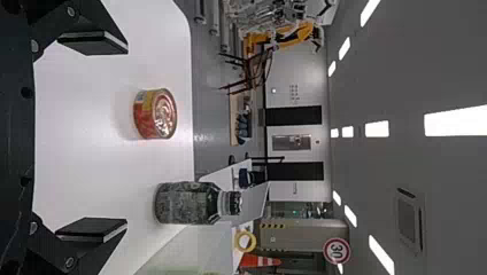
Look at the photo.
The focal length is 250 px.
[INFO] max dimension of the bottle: 13.3 centimeters.
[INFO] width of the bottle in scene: 6.2 centimeters.
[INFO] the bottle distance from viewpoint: 37.5 centimeters.
